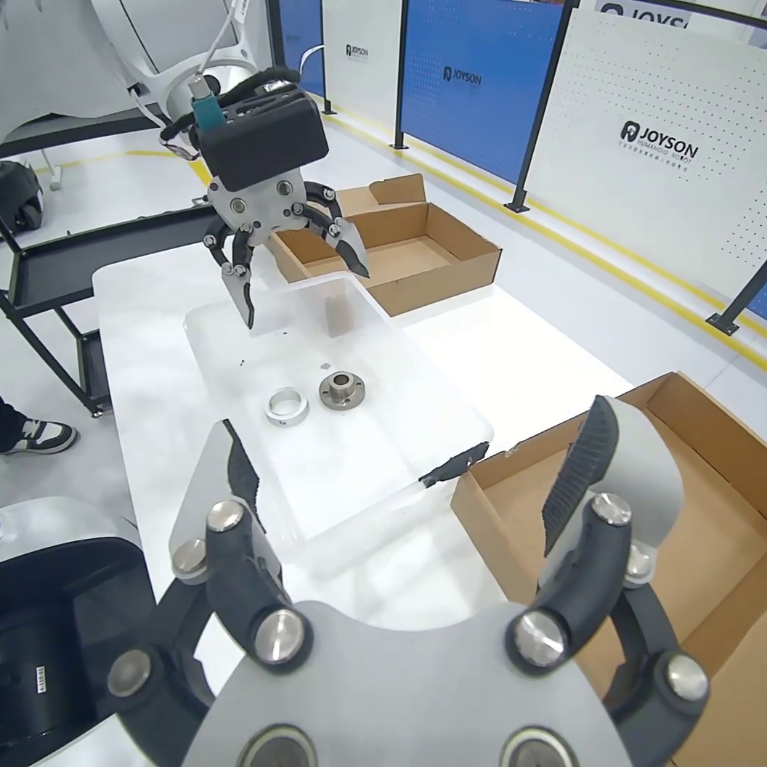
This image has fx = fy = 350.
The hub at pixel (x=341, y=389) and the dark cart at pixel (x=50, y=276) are 126 cm apart.
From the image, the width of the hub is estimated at 6 cm.
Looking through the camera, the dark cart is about 101 cm away.
